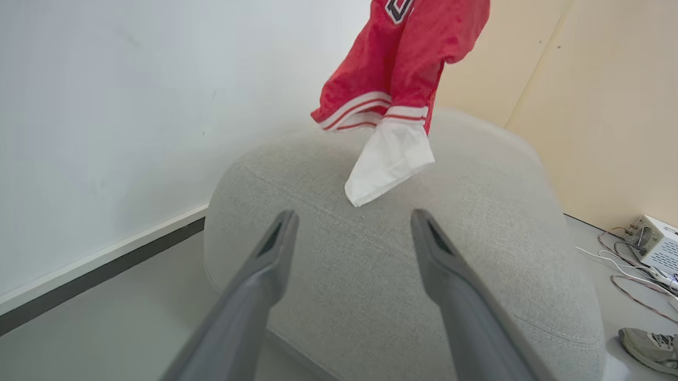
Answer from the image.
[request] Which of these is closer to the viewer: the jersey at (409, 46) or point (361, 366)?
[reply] the jersey at (409, 46)
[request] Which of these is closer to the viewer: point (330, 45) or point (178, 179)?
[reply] point (178, 179)
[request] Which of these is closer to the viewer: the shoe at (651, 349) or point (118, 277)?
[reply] point (118, 277)
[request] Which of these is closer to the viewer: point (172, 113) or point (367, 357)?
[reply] point (367, 357)
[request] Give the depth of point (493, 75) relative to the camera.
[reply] approx. 131.9 centimeters
